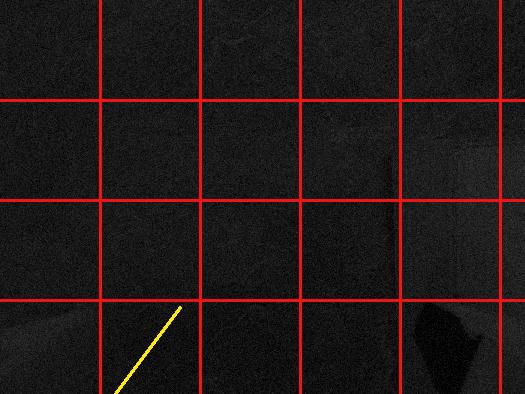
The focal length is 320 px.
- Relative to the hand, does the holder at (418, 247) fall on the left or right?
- right
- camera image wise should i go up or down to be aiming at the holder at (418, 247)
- up
